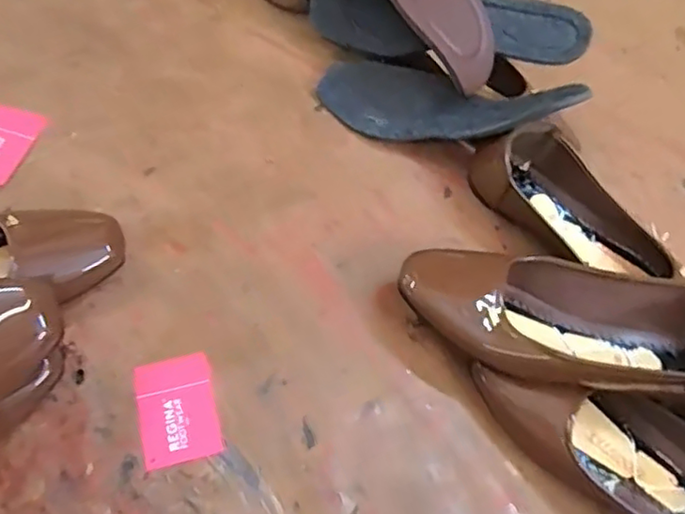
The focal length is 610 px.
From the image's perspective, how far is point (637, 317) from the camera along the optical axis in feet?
1.525

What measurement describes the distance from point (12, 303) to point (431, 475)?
304mm

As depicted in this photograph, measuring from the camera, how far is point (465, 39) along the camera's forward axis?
0.545 metres

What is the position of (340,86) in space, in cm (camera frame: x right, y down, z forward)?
(-0.2, -16.3, 58.4)

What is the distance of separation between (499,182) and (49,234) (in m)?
0.359

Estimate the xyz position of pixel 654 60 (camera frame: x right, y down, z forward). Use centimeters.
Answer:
(34.5, -21.8, 68.8)

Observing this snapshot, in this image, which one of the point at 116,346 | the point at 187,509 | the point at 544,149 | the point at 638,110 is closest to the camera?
the point at 187,509

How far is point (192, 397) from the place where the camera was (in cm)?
44.6

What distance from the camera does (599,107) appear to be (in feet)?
2.087

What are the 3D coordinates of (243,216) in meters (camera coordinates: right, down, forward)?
(-0.084, -0.034, 0.517)

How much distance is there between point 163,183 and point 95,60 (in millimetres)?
153

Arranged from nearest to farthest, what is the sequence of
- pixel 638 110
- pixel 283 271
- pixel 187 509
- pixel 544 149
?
pixel 187 509
pixel 283 271
pixel 544 149
pixel 638 110

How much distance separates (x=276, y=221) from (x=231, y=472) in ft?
0.664

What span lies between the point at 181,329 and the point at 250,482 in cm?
12.3

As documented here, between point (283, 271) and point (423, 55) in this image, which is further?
point (423, 55)

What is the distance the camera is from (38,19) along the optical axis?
59.2 centimetres

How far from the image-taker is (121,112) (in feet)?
1.795

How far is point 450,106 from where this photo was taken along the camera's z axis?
0.557m

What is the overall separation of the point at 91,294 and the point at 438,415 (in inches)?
10.93

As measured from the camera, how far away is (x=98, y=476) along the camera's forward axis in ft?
1.353

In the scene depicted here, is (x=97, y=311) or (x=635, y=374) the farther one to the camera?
(x=97, y=311)

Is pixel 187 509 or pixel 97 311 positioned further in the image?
pixel 97 311

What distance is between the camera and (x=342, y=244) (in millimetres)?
515
